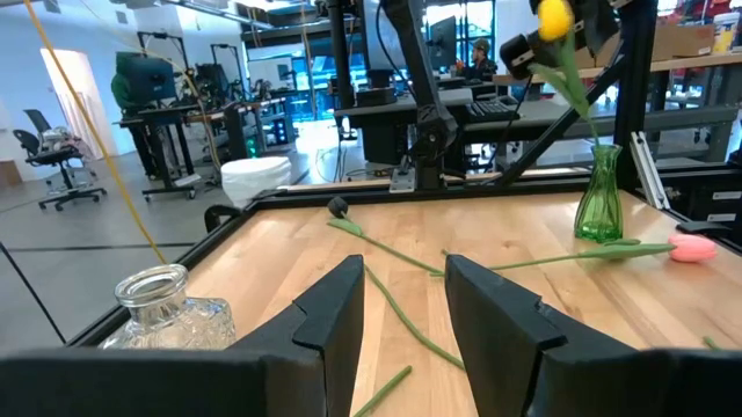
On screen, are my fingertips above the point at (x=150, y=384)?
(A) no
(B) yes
B
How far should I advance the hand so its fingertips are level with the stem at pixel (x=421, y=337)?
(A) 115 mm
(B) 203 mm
B
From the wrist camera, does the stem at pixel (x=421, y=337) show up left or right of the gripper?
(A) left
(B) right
B
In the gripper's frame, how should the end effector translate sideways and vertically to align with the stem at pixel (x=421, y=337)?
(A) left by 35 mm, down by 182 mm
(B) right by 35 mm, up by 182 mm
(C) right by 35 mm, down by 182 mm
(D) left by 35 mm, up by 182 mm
C
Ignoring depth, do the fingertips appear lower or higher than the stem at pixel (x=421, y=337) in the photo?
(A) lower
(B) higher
B
